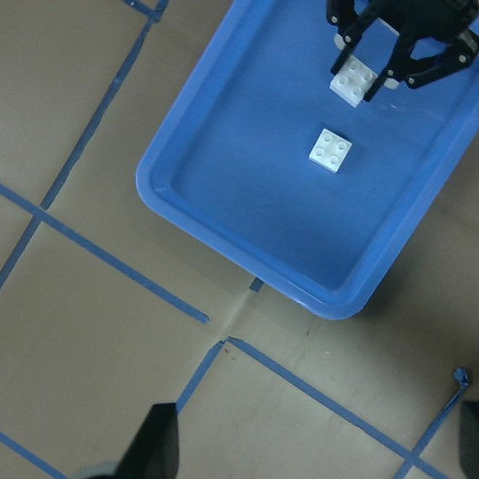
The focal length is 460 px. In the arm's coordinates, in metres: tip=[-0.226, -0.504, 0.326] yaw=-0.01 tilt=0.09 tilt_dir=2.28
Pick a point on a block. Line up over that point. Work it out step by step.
Block: at (329, 150)
Going straight down, the gripper lands at: (316, 286)
Gap right in the picture ≈ 0.015 m
Gap up in the picture ≈ 0.139 m
Picture right, in the arm's axes = (cos(yaw), sin(yaw)) = (cos(-0.01), sin(-0.01)) = (1.000, -0.010)
Picture up, in the arm's axes = (-sin(yaw), cos(yaw)) = (0.010, 1.000)
Move = gap right × picture right + gap up × picture up = 0.015 × (1.000, -0.010) + 0.139 × (0.010, 1.000) = (0.016, 0.139) m
Target = tip + move = (-0.226, -0.504) + (0.016, 0.139) = (-0.210, -0.365) m
Distance to move = √(0.016² + 0.139²) = 0.140 m
Lined up before the move (within 0.02 m)? 0.140 ≥ 0.02, so no
